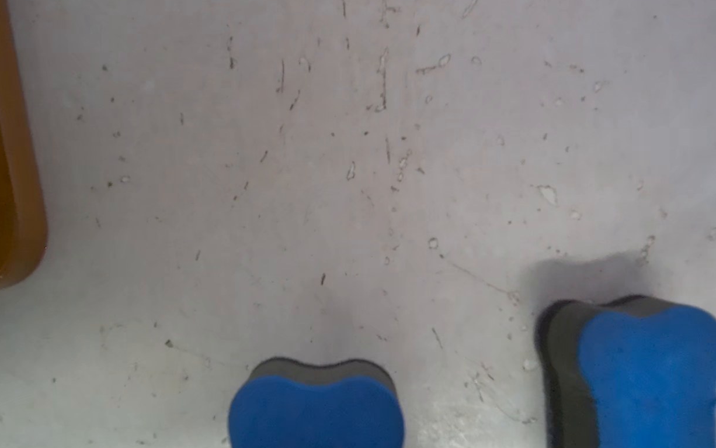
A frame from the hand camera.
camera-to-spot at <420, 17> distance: 12.1 centimeters
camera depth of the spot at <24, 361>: 11.3 centimeters
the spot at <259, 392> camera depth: 7.2 centimeters
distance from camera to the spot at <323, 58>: 11.9 centimeters
